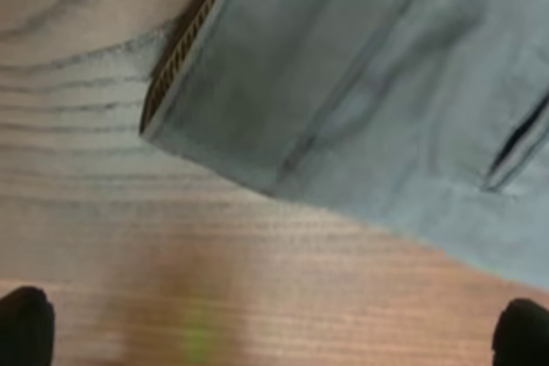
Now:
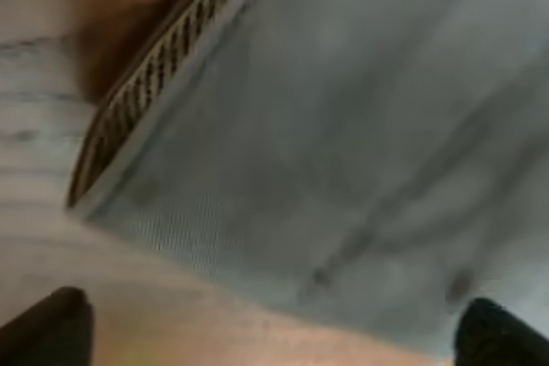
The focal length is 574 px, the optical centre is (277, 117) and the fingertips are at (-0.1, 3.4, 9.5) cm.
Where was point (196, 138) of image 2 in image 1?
[209, 93]
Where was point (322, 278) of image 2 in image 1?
[289, 166]
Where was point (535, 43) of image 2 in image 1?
[377, 15]
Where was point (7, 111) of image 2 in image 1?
[99, 91]
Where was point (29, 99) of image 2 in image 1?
[110, 82]
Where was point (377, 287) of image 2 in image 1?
[324, 170]
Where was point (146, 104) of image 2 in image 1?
[175, 74]
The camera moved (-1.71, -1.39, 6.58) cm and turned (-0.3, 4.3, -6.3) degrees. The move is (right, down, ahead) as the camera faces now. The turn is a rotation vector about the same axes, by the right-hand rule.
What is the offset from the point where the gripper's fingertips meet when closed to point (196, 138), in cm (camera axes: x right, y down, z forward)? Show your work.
In image 1: (209, 93)
Lens distortion: small
With the camera's turn undone = (209, 93) rotated by (0.3, -4.3, 6.3) degrees = (168, 80)
Parallax in y = 80 − 138 = -58 px
Pixels from centre = 80 − 117 = -37 px
Depth = (focal length × move down − pixels from centre × move ahead) / parallax = (574 × (-1.39) − (-37) × 6.58) / (-58) = (-797.86 − (-243.46)) / (-58) = -554.4 / (-58) = 9.6 cm
Right of the camera = (x − centre x) × depth / focal length = (196 − 277) × 9.6 / 574 = -1.4 cm
Down from the camera = (y − centre y) × depth / focal length = (138 − 117) × 9.6 / 574 = 0.4 cm
From the fingertips = (right, down, depth) − fingertips = (-1.4, 0.4, 9.6) − (-0.1, 3.4, 9.5) = (-1.3, -3.0, 0.1) cm
Between the fingers? no
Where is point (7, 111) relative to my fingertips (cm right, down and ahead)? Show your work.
In image 1: (99, 91)
Lens distortion: small
With the camera's turn undone = (99, 91) rotated by (0.3, -4.3, 6.3) degrees = (55, 65)
Parallax in x = 55 − 7 = 48 px
Pixels from centre = 55 − 277 = -222 px
Depth = (focal length × move right − pixels from centre × move ahead) / parallax = (574 × (-1.71) − (-222) × 6.58) / 48 = (-981.54 − (-1460.76)) / 48 = 479.22 / 48 = 10.0 cm
Right of the camera = (x − centre x) × depth / focal length = (7 − 277) × 10.0 / 574 = -4.7 cm
Down from the camera = (y − centre y) × depth / focal length = (111 − 117) × 10.0 / 574 = -0.1 cm
From the fingertips = (right, down, depth) − fingertips = (-4.7, -0.1, 10.0) − (-0.1, 3.4, 9.5) = (-4.6, -3.5, 0.5) cm
Between the fingers? no
